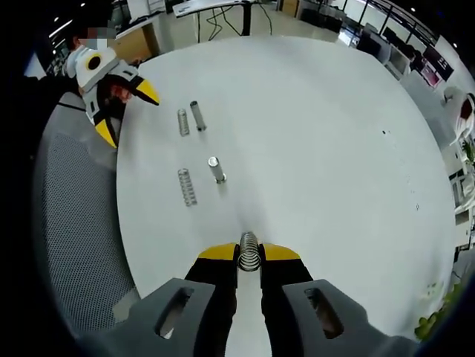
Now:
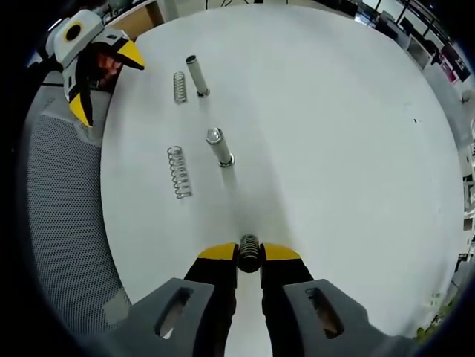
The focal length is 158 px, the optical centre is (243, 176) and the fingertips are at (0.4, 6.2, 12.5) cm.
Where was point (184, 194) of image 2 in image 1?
[191, 203]
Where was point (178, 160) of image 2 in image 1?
[186, 178]
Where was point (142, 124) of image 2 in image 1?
[154, 148]
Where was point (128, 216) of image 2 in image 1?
[143, 221]
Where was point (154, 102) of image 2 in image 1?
[162, 129]
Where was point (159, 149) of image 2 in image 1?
[170, 169]
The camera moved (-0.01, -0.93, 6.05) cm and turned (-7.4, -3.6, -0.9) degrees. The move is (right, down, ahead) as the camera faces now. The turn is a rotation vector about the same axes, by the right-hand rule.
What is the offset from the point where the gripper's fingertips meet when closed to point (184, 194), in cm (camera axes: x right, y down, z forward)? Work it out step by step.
Match in image 1: (191, 203)
Lens distortion: small
Corrected for the turn = (191, 203) rotated by (7.4, 3.6, 0.9) degrees = (202, 181)
Parallax in x = 202 - 184 = 18 px
Pixels from centre = 202 - 243 = -41 px
Depth = (focal length * move right - pixels from centre * move ahead) / parallax = (158 * (-0.01) - (-41) * 6.05) / 18 = (-1.58 - (-248.05)) / 18 = 246.47 / 18 = 13.7 cm
Right of the camera ~ -5.4 cm
Down from the camera ~ 1.7 cm
From the fingertips = (right, down, depth) - fingertips = (-5.4, 1.7, 13.7) - (0.4, 6.2, 12.5) = (-5.8, -4.5, 1.2) cm
Between the fingers? no
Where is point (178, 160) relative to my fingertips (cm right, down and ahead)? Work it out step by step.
Match in image 1: (186, 178)
Lens distortion: small
Corrected for the turn = (186, 178) rotated by (7.4, 3.6, 0.9) degrees = (197, 157)
Parallax in x = 197 - 178 = 19 px
Pixels from centre = 197 - 243 = -46 px
Depth = (focal length * move right - pixels from centre * move ahead) / parallax = (158 * (-0.01) - (-46) * 6.05) / 19 = (-1.58 - (-278.3)) / 19 = 276.72 / 19 = 14.6 cm
Right of the camera ~ -6.3 cm
Down from the camera ~ -1.6 cm
From the fingertips = (right, down, depth) - fingertips = (-6.3, -1.6, 14.6) - (0.4, 6.2, 12.5) = (-6.7, -7.8, 2.1) cm
Between the fingers? no
